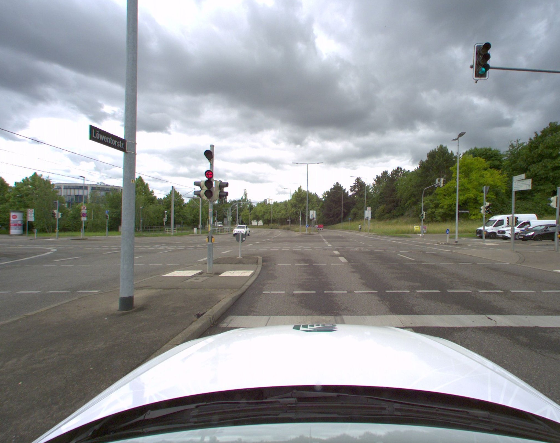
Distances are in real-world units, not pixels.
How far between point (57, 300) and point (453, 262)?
11.8 meters

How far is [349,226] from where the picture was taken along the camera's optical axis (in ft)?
246

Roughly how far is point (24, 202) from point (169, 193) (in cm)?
2610

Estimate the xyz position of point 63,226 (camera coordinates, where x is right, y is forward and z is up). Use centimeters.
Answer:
(-4313, 5958, -104)

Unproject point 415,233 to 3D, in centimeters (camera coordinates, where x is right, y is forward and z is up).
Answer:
(1929, 3576, -168)

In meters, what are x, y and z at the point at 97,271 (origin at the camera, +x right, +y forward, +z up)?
(-6.15, 9.94, -1.68)

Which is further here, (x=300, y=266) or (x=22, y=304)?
(x=300, y=266)

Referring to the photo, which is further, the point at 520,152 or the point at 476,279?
the point at 520,152

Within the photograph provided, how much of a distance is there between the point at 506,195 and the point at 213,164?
182ft

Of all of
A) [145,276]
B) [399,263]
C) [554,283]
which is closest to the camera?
[554,283]

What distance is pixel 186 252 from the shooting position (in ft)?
50.8

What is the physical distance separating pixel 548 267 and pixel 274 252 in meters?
11.4

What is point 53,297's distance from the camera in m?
6.38

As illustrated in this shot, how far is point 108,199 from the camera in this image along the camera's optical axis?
61279mm

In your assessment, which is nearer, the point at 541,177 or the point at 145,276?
the point at 145,276

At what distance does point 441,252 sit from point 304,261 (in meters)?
7.85

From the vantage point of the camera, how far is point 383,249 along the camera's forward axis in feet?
50.5

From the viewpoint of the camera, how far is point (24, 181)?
5997 centimetres

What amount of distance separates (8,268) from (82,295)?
15.0 ft

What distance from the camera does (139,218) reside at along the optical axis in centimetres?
5452

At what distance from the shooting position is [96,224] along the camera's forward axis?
49167 mm

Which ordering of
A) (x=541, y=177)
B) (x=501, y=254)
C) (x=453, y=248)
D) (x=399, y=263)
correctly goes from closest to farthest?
(x=399, y=263), (x=501, y=254), (x=453, y=248), (x=541, y=177)

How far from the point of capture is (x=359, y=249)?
15.7 m
